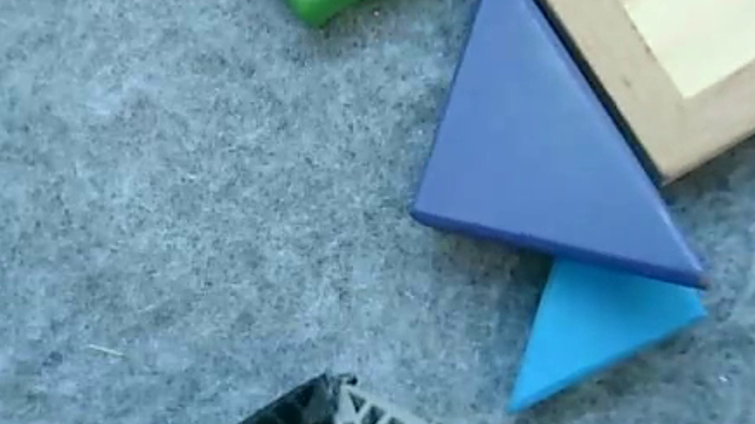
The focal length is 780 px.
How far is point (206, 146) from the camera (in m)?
0.14
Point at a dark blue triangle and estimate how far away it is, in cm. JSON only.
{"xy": [532, 168], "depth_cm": 12.1}
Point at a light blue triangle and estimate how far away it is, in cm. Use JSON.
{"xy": [598, 315], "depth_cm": 12.1}
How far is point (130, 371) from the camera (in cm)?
14.3
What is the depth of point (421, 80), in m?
0.14
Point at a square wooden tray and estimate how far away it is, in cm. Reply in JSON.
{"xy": [710, 18], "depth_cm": 13.0}
